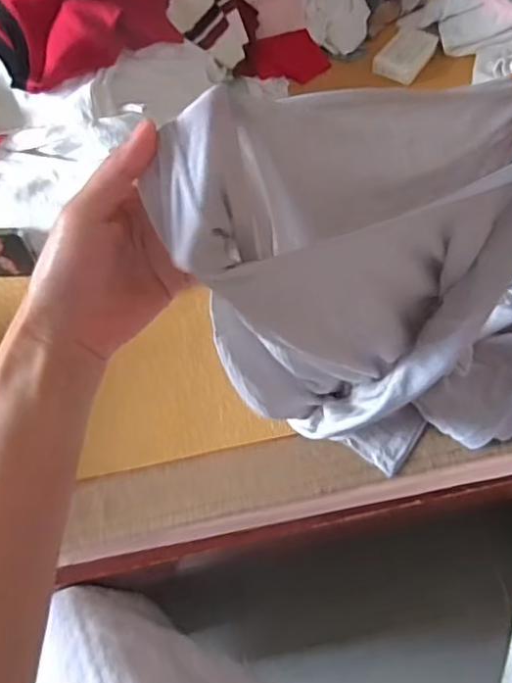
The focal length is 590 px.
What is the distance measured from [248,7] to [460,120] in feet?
2.00

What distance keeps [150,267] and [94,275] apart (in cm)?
3.7

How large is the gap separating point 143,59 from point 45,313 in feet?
1.69

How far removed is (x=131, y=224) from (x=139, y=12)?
505mm

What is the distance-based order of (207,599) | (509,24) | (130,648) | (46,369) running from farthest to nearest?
1. (207,599)
2. (509,24)
3. (130,648)
4. (46,369)

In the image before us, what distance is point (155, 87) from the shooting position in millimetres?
688

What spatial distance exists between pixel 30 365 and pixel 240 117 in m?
0.16

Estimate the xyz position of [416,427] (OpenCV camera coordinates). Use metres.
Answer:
(0.161, 0.083, 0.603)

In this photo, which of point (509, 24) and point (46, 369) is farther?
point (509, 24)

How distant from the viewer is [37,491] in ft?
0.96

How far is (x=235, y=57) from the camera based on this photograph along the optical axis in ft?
2.57

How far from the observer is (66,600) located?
0.60 metres

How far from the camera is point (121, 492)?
0.61 metres

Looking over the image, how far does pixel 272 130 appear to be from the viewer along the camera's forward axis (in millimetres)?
299

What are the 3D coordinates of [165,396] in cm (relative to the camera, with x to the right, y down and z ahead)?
(-9.3, 5.3, 65.5)

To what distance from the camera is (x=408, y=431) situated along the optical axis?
603 millimetres

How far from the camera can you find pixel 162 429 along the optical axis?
2.095ft

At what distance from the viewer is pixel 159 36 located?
0.70 metres

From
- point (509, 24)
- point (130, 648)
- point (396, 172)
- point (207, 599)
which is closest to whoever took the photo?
point (396, 172)

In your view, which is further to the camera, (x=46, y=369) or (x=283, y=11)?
(x=283, y=11)

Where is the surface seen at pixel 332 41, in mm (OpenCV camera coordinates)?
(117, -463, 846)

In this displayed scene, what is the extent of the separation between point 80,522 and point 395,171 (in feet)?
1.47

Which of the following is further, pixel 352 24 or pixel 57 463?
pixel 352 24
